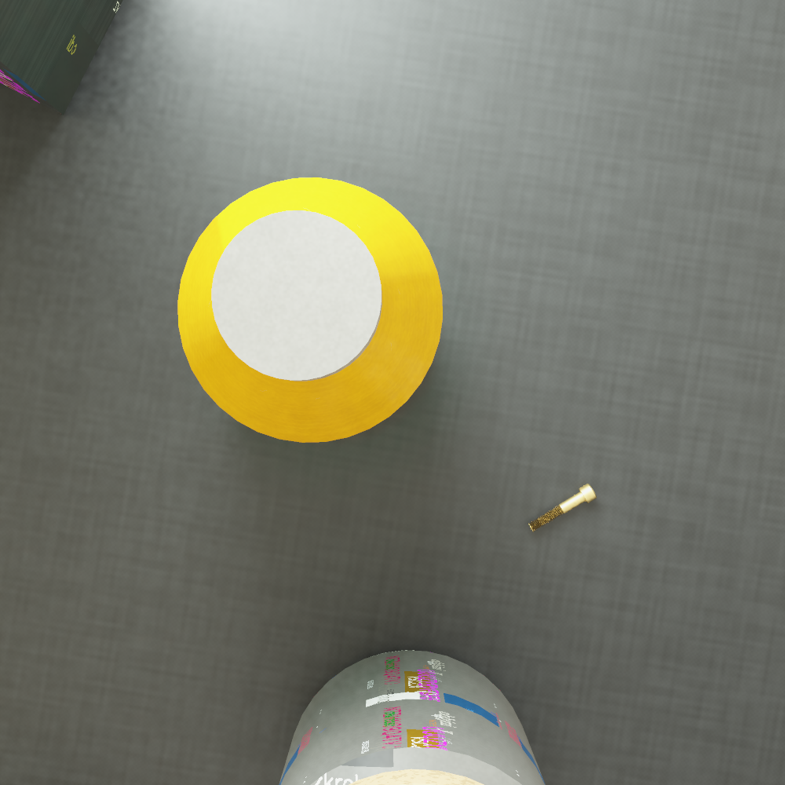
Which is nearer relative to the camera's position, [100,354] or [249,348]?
[249,348]

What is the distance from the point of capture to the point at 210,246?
31.5cm

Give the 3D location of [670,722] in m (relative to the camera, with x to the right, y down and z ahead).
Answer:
(0.075, 0.089, 0.428)

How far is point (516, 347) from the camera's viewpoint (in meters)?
0.429

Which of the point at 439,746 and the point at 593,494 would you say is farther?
the point at 593,494

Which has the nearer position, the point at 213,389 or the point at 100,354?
the point at 213,389

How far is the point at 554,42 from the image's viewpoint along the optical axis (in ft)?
1.407

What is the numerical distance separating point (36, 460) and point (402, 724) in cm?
15.0

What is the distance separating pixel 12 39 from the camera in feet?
1.182

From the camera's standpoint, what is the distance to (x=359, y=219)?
30.9 cm

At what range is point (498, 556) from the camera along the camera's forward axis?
0.428m

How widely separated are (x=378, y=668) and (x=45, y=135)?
16.9 cm

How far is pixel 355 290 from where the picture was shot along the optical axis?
0.912 feet

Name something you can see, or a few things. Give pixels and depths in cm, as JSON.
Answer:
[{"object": "bottle", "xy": [310, 309], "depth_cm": 27.8}]

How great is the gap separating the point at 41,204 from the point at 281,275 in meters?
0.171

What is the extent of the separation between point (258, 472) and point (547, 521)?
79 millimetres

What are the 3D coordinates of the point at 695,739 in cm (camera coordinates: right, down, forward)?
(8.2, 9.4, 42.8)

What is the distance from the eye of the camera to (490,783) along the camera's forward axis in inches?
11.88
